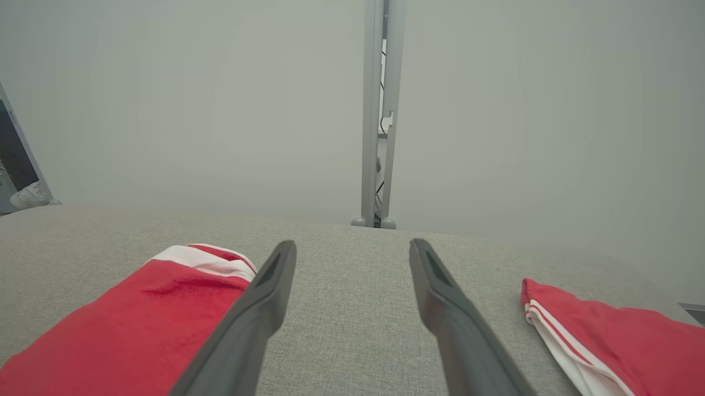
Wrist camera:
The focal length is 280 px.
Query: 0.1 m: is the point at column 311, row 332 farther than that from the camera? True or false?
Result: true
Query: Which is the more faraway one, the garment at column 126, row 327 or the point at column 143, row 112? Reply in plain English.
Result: My answer is the point at column 143, row 112.
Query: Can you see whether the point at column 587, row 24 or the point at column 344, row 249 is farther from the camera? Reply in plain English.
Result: My answer is the point at column 587, row 24.
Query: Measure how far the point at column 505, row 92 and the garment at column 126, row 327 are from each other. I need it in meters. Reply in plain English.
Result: Approximately 0.668 m.
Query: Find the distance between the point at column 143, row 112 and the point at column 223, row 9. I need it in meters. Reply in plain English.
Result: About 0.318 m.
